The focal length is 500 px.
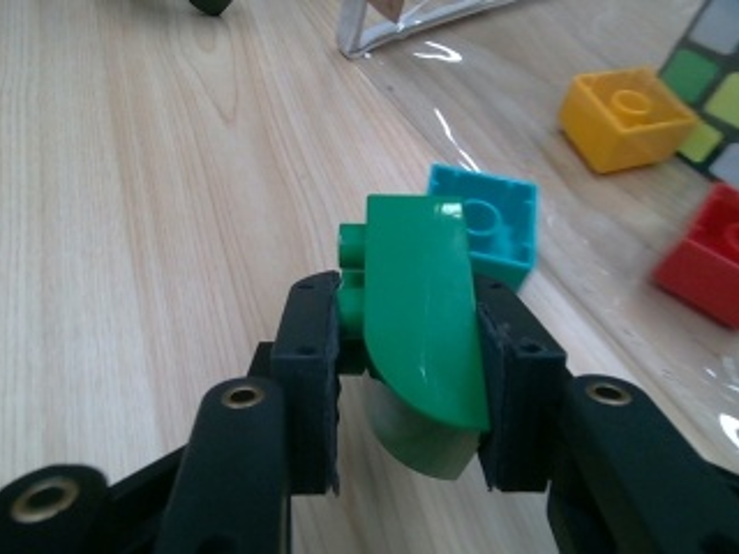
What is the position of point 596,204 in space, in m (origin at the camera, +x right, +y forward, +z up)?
(0.080, 0.178, 0.026)

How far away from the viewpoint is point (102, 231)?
15.7 cm

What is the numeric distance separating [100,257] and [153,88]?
8.3 cm

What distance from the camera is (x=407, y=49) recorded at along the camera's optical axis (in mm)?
222

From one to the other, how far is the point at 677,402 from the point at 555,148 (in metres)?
0.100

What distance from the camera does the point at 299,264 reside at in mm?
156

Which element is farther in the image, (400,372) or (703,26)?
(703,26)

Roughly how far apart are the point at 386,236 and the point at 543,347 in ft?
0.106

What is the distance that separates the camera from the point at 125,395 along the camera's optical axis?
0.422 ft

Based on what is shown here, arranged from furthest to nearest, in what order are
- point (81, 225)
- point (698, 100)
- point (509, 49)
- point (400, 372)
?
point (509, 49), point (698, 100), point (81, 225), point (400, 372)

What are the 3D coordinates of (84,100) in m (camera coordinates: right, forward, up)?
(-0.111, 0.191, 0.069)

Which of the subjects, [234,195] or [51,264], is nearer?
[51,264]

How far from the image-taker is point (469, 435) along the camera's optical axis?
0.075m

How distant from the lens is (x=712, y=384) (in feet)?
0.468

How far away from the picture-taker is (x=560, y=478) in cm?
7.0

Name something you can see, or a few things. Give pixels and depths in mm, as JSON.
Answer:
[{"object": "curved green plastic brick", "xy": [419, 312], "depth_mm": 82}, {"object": "wooden worktop", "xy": [72, 231], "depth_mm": 156}, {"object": "teal square plastic brick", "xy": [488, 231], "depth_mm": 116}]

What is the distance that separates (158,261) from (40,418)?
53 mm

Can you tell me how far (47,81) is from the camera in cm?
19.6
